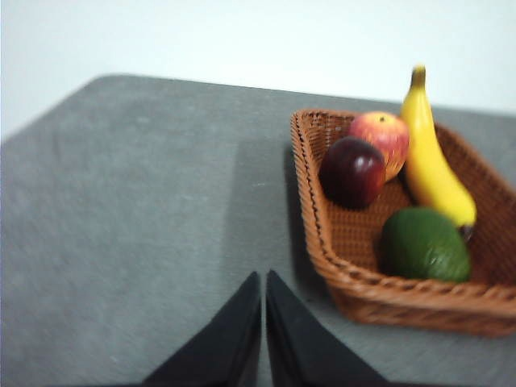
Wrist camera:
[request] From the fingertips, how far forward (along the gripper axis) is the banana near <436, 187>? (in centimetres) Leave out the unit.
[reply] 22.1
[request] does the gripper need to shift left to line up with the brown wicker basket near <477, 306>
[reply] nope
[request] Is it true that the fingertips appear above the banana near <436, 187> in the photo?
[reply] nope
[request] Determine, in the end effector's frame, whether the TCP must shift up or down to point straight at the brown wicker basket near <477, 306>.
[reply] down
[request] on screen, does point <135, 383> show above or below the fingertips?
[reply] below
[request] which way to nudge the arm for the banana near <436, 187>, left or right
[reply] right
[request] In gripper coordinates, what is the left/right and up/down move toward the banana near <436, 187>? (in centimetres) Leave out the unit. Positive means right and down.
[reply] (16.1, 4.4)
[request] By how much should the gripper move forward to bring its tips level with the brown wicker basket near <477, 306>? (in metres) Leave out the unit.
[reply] 0.067
